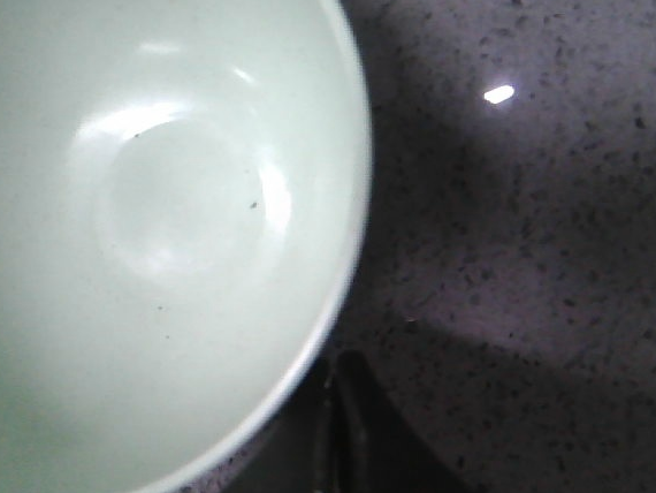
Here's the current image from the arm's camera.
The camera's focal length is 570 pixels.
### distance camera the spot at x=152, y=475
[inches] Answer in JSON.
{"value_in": 4.3}

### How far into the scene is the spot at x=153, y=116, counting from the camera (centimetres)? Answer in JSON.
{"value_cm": 16.3}

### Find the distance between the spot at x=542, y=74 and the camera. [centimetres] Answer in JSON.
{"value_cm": 14.6}

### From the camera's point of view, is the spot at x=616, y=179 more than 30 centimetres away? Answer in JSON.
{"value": false}

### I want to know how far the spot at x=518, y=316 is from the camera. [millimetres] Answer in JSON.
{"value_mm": 141}

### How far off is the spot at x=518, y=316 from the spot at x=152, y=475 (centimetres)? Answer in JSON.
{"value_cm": 9.1}

